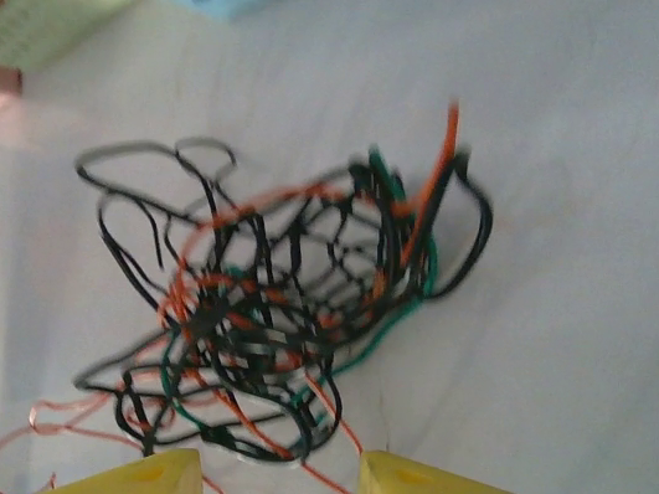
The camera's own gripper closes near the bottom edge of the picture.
(1) The gripper needs to line up with the pale green basket located at [15, 34]; what side-to-side move does that take? Answer in inches.
Solution: Lining my fingers up with the pale green basket located at [15, 34] takes a sideways move of 6.0 inches left.
(2) what's the forward distance to the pale green basket located at [15, 34] from the fingertips along the gripper's axis
Answer in inches.
Solution: Moving straight along its axis, the tool tip reaches the level of the pale green basket located at [15, 34] after 9.8 inches.
